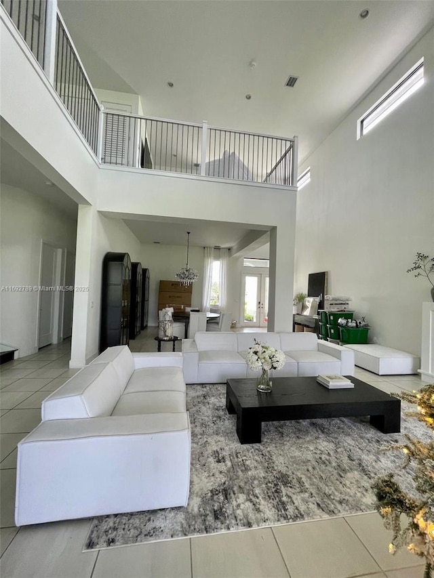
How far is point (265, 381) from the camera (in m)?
2.451
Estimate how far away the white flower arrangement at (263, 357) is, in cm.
238.1
